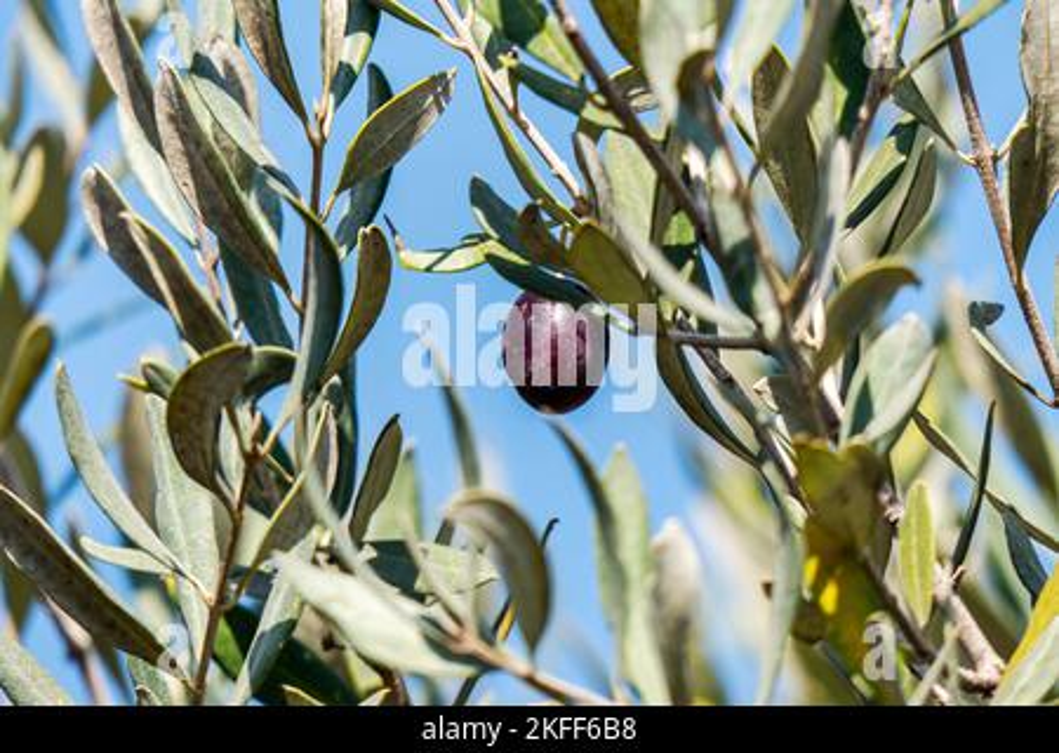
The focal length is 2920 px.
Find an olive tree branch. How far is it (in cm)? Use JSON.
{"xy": [227, 563], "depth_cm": 45.5}
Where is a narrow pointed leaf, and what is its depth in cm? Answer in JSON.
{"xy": [102, 474], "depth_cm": 48.7}
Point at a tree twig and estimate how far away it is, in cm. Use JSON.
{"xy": [968, 636], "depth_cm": 44.5}
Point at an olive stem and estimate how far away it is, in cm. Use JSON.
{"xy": [718, 342], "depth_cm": 42.9}
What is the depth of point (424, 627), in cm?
39.1
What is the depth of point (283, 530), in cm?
44.6
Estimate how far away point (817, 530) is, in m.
0.40
